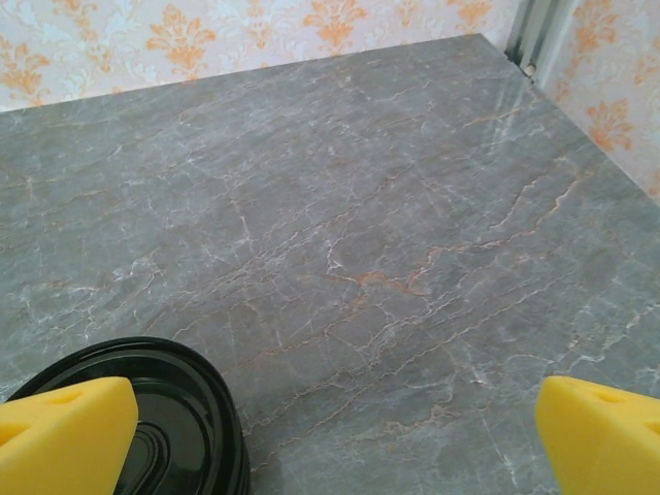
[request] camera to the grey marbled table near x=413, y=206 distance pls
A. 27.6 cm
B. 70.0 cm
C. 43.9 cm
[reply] A
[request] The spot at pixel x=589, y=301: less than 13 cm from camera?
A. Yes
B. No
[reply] B
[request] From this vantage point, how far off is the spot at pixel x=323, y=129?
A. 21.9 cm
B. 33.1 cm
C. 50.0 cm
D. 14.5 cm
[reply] B
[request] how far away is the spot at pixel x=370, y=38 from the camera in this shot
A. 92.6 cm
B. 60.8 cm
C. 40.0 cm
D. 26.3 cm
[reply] C
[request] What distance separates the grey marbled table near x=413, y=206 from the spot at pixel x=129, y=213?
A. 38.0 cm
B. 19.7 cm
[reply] B
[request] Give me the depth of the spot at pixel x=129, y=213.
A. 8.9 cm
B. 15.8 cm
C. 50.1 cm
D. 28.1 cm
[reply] D
